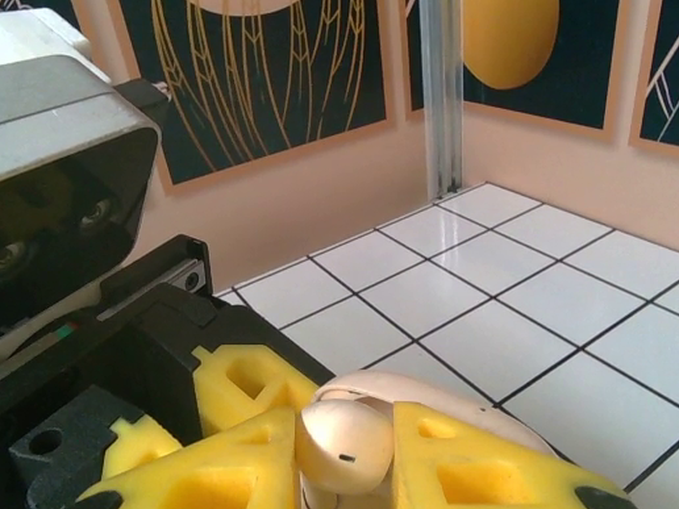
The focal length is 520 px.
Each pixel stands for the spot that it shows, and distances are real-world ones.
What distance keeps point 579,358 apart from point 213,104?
0.458m

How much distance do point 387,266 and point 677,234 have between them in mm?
307

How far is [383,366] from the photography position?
0.460 meters

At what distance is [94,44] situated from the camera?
50.4cm

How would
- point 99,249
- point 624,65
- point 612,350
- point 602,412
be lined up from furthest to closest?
point 624,65
point 612,350
point 602,412
point 99,249

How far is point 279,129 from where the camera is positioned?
25.41 inches

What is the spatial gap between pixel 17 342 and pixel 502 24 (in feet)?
2.163

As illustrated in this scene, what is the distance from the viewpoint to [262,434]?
81 millimetres

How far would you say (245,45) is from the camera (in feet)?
1.919

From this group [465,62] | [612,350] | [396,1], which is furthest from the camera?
[465,62]

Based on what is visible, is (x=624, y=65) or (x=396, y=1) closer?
(x=624, y=65)

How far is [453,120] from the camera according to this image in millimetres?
754

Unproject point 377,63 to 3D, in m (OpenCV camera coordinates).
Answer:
(0.050, -0.253, 0.685)

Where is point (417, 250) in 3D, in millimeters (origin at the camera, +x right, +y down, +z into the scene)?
(93, -5, 621)

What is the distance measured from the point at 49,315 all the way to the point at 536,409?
36.6cm

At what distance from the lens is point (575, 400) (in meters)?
0.401

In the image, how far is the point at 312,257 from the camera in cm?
63.6

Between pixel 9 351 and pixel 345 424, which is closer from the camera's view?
pixel 345 424

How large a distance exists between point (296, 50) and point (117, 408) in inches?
22.87

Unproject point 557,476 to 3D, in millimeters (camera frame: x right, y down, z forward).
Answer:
(27, 28, 65)

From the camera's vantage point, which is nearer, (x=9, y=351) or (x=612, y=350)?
(x=9, y=351)

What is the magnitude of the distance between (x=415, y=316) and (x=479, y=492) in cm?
44.5

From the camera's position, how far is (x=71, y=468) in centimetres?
9.8
